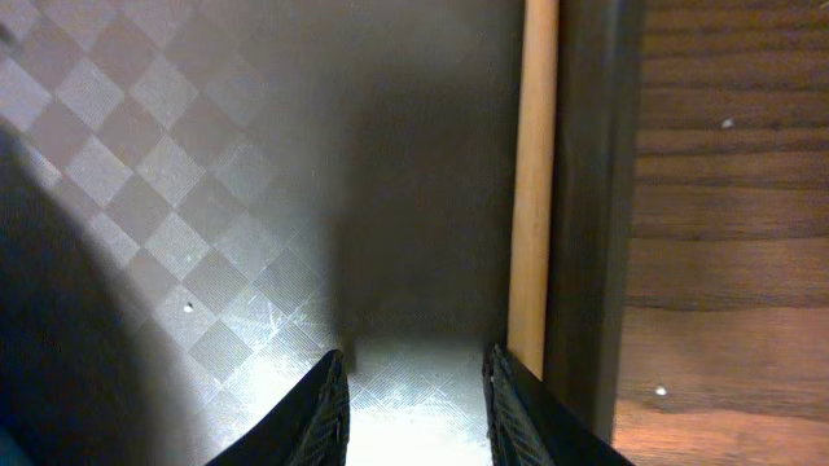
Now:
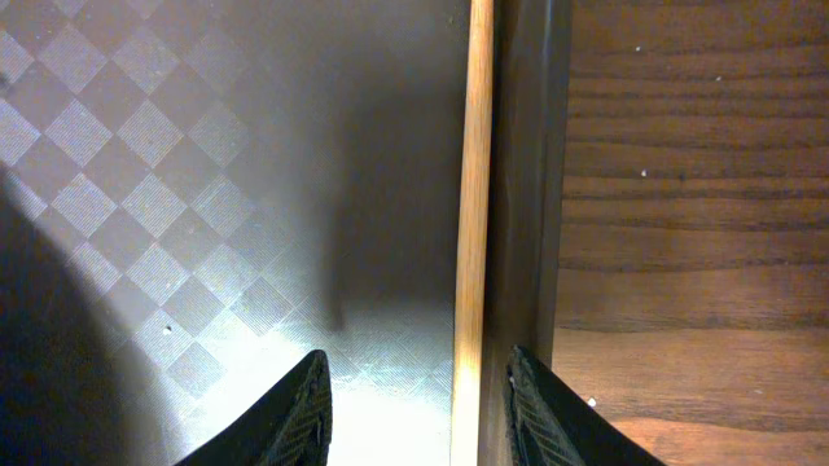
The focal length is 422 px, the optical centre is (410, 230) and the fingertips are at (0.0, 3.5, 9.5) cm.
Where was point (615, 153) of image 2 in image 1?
[694, 100]
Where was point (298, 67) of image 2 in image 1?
[323, 11]
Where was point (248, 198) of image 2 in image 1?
[270, 162]
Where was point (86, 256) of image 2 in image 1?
[102, 227]
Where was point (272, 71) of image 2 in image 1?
[296, 17]
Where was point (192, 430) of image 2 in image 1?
[217, 415]
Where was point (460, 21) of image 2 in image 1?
out of view
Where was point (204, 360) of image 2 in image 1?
[227, 340]
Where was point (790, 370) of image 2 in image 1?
out of view
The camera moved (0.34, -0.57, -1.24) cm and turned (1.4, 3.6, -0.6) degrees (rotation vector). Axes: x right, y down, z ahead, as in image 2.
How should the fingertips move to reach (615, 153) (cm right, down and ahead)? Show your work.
In image 1: (694, 100)
Lens distortion: small
Corrected for the turn = (694, 100) rotated by (-1.4, -3.6, 0.6) degrees = (656, 119)
Parallax in x = 656 - 615 = 41 px
Pixels from centre = 656 - 410 = 246 px
Depth = (focal length * move right - pixels from centre * move ahead) / parallax = (422 * 0.34 - 246 * (-1.24)) / 41 = (143.48 - (-305.04)) / 41 = 448.52 / 41 = 10.9 cm
Right of the camera = (x - centre x) * depth / focal length = (615 - 410) * 10.9 / 422 = 5.3 cm
Down from the camera = (y - centre y) * depth / focal length = (153 - 230) * 10.9 / 422 = -2.0 cm
From the fingertips = (right, down, depth) - fingertips = (5.3, -2.0, 10.9) - (0.0, 3.5, 9.5) = (5.3, -5.5, 1.4) cm
Between the fingers? no
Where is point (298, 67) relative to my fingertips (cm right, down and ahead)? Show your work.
In image 1: (323, 11)
Lens distortion: small
Corrected for the turn = (323, 11) rotated by (-1.4, -3.6, 0.6) degrees = (298, 20)
Parallax in y = 20 - 67 = -47 px
Pixels from centre = 20 - 230 = -210 px
Depth = (focal length * move down - pixels from centre * move ahead) / parallax = (422 * (-0.57) - (-210) * (-1.24)) / (-47) = (-240.54 - 260.4) / (-47) = -500.94 / (-47) = 10.7 cm
Right of the camera = (x - centre x) * depth / focal length = (298 - 410) * 10.7 / 422 = -2.8 cm
Down from the camera = (y - centre y) * depth / focal length = (67 - 230) * 10.7 / 422 = -4.1 cm
From the fingertips = (right, down, depth) - fingertips = (-2.8, -4.1, 10.7) - (0.0, 3.5, 9.5) = (-2.8, -7.6, 1.2) cm
Between the fingers? no
